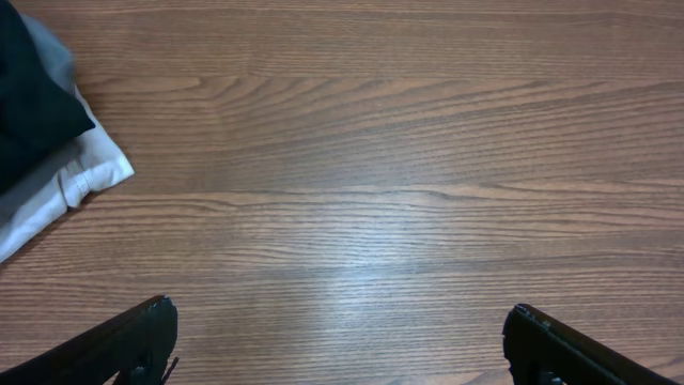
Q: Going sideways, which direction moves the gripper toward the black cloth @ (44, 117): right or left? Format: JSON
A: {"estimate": "left"}
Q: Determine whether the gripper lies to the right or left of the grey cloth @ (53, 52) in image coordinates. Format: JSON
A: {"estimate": "right"}
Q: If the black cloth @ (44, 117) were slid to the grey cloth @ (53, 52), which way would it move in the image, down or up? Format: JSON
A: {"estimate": "up"}
